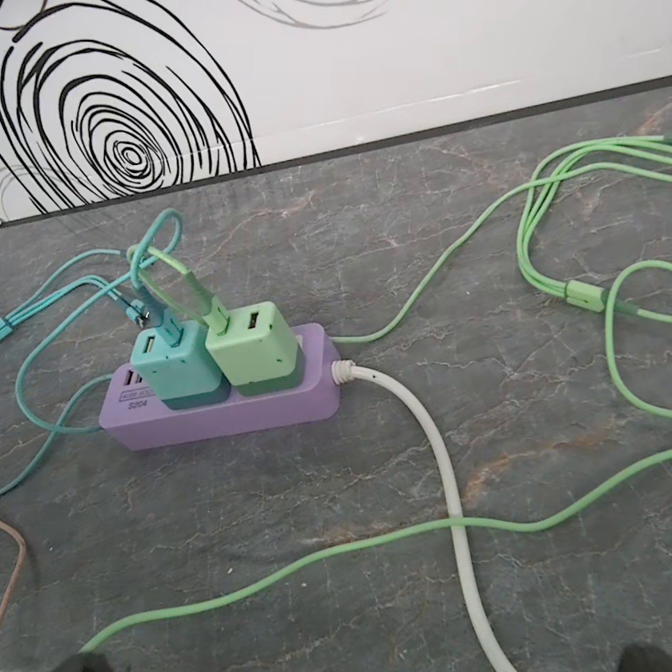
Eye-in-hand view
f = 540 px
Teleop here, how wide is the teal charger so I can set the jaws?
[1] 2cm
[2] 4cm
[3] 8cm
2
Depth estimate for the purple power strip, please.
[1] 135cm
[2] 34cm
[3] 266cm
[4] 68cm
2
